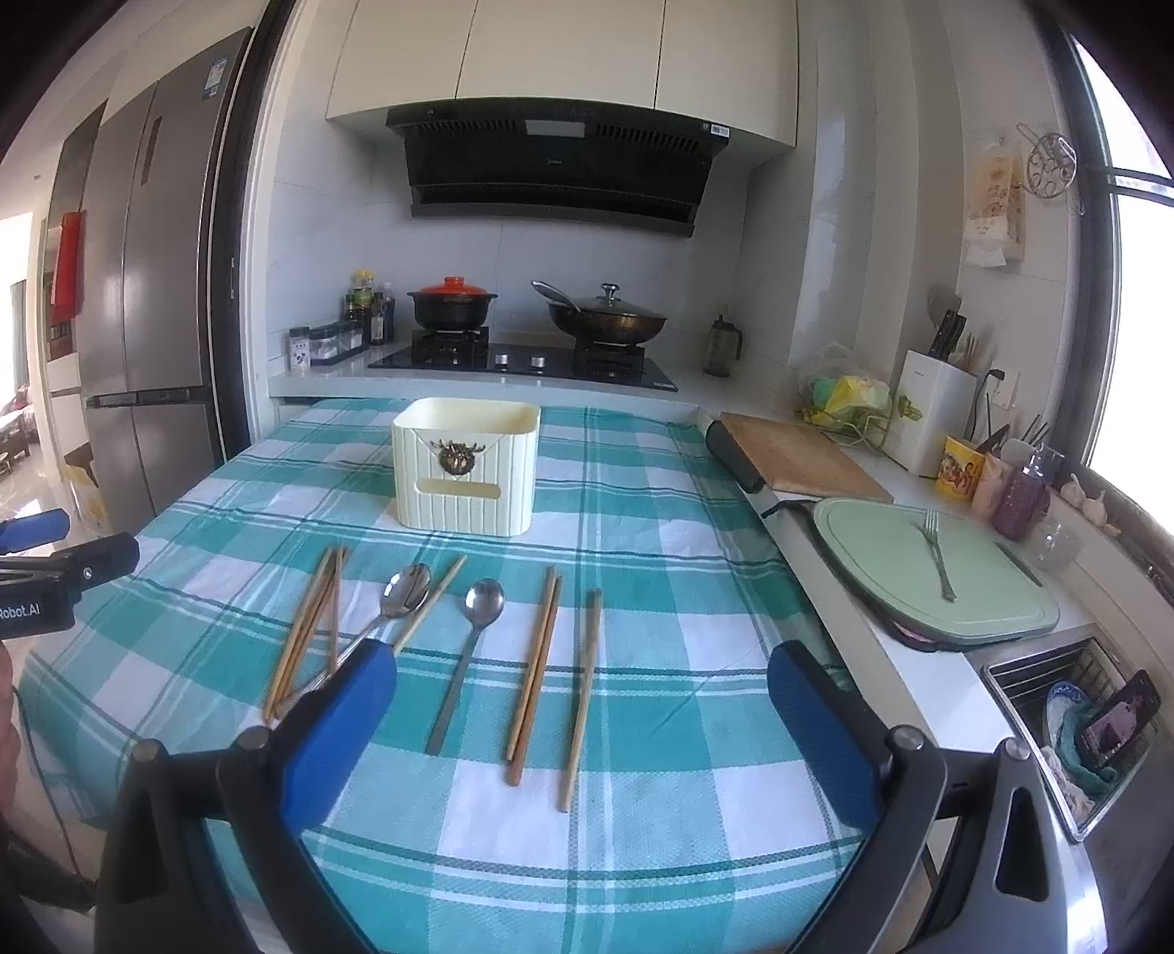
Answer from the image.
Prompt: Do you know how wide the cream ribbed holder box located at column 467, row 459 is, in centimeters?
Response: about 15.9 cm

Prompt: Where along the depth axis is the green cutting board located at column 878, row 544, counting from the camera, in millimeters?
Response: about 432 mm

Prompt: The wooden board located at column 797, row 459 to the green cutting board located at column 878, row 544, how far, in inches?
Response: about 9.2 in

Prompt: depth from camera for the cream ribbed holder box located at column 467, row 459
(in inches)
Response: about 18.2 in

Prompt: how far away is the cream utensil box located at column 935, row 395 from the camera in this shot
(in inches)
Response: about 26.3 in

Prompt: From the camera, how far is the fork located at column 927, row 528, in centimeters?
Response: about 47.5 cm

